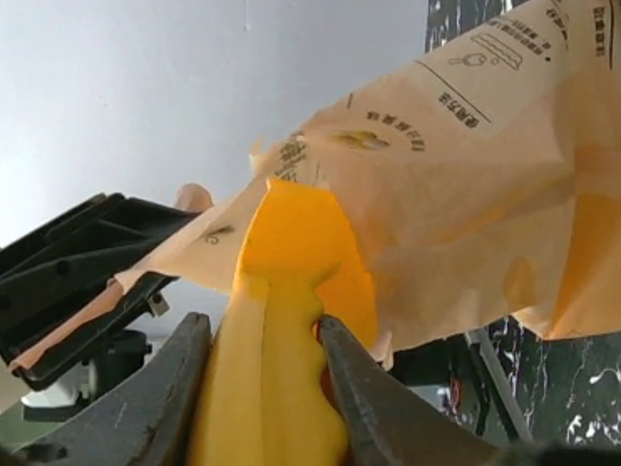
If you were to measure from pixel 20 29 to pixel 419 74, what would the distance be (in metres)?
0.70

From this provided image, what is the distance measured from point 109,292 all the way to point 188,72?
570 millimetres

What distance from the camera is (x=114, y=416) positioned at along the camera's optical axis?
85 mm

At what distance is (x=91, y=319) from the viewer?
1.053 feet

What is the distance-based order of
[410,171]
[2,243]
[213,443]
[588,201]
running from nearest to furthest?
[213,443] → [410,171] → [588,201] → [2,243]

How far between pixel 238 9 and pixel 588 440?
0.60 meters

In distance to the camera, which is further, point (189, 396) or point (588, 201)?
point (588, 201)

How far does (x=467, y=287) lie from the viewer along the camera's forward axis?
221 mm

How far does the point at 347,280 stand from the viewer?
182mm

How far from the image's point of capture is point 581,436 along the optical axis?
0.45 metres

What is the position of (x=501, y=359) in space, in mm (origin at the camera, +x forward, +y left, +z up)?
(606, -174, -116)

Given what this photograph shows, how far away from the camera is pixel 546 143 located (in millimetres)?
220

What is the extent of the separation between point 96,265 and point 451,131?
0.19 meters

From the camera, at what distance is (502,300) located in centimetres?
22.6

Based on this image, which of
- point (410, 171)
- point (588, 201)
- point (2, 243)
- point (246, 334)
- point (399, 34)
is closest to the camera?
point (246, 334)

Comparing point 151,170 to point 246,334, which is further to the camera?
point 151,170

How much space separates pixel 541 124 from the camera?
8.75 inches

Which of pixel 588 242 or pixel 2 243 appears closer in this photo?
pixel 588 242

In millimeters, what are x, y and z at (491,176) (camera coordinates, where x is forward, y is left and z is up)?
(215, -58, 18)

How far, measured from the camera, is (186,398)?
0.313ft

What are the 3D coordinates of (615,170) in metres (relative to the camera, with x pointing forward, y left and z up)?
(0.239, -0.109, 0.022)

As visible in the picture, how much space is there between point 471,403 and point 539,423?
0.16 meters

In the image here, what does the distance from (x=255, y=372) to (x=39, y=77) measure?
82.5cm
